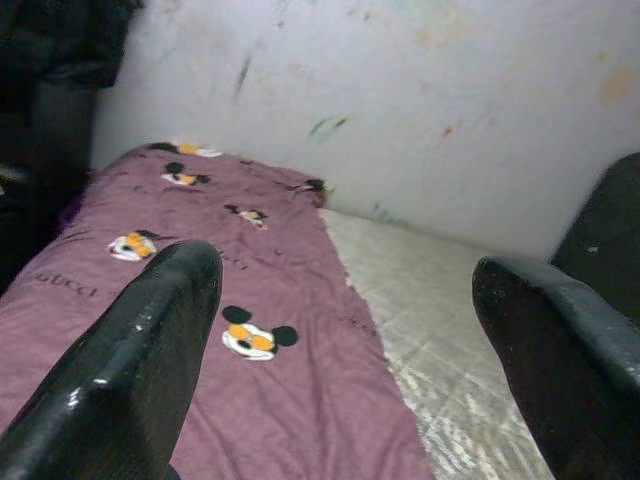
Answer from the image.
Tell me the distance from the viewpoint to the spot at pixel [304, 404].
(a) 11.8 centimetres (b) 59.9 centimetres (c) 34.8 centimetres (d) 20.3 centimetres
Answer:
b
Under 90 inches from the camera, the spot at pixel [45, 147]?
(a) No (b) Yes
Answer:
b
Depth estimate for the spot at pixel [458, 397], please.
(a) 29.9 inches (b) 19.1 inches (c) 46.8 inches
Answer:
a
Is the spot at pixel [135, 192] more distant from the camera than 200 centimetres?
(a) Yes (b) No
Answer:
b
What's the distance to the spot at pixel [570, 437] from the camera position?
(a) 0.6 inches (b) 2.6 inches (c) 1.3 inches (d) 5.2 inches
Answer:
b
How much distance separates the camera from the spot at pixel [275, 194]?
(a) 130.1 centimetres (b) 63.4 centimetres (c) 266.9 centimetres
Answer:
a
